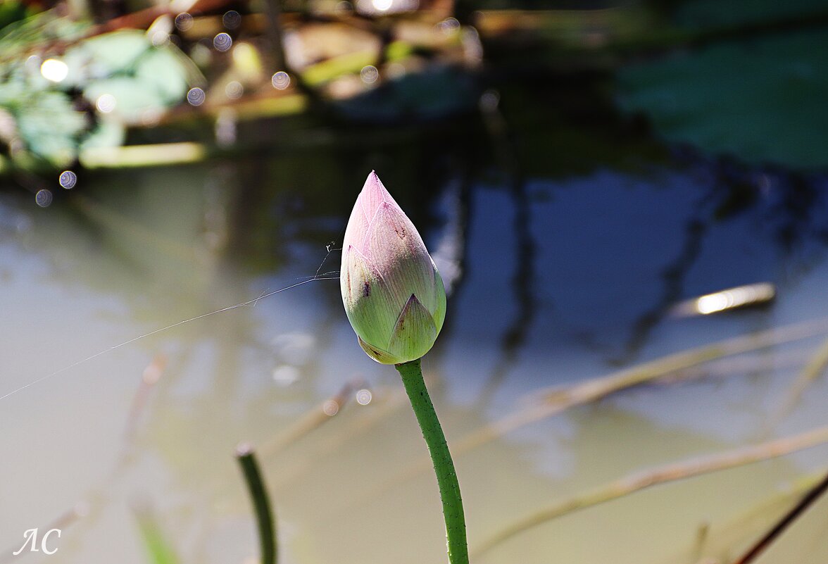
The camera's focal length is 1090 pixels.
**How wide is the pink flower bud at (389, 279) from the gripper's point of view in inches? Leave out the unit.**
1.8

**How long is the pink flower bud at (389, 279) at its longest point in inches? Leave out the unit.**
3.5

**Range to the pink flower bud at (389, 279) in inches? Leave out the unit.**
20.5

